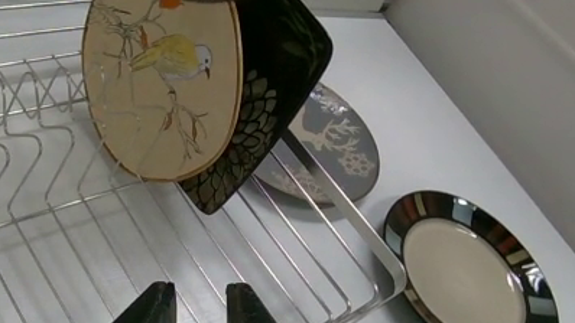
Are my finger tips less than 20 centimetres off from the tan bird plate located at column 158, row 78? No
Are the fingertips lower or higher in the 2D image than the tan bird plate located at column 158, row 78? Lower
